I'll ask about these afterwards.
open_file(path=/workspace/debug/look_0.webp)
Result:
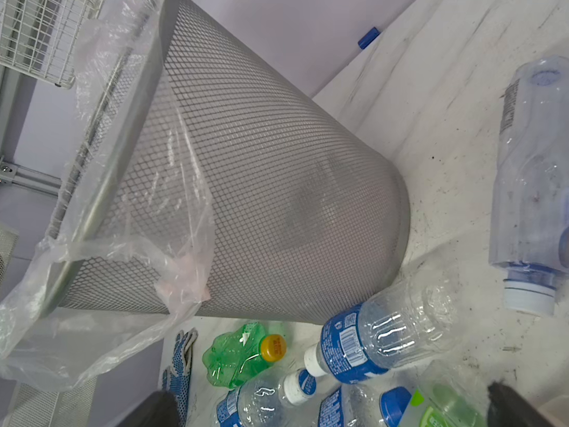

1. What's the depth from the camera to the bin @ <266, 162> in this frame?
25.3 centimetres
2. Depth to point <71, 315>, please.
22.6 centimetres
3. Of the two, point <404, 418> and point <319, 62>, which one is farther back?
Point <319, 62>
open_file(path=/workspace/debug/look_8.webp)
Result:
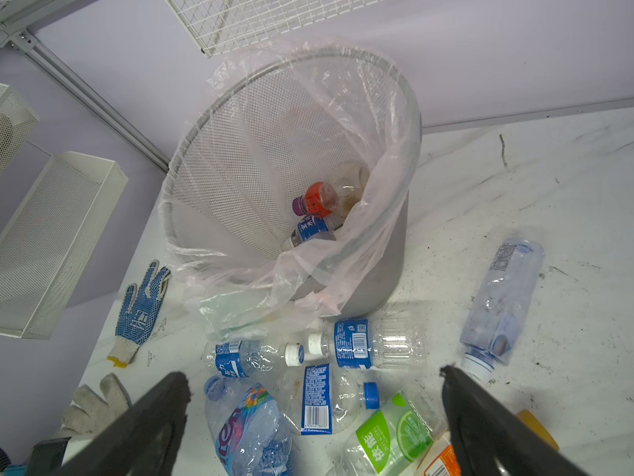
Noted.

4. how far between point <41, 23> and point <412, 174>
73.6 centimetres
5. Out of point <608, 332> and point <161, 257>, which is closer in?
Point <608, 332>
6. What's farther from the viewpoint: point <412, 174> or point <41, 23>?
Point <41, 23>
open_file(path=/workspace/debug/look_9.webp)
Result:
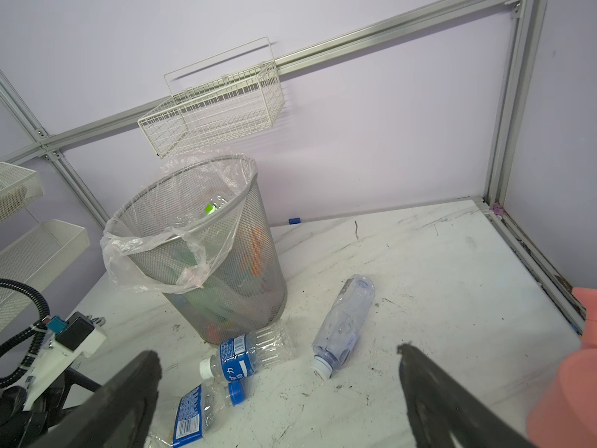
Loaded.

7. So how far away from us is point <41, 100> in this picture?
62.5 centimetres
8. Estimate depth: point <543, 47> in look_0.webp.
29.5 centimetres
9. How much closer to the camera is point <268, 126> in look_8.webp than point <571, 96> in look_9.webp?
6.6 centimetres
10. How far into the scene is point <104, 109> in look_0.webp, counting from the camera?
41.2 centimetres
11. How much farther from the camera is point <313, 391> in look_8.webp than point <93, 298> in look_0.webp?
16.0 centimetres
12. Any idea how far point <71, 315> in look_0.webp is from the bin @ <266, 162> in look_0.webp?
14.7 centimetres
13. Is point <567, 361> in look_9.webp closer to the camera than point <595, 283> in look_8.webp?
Yes
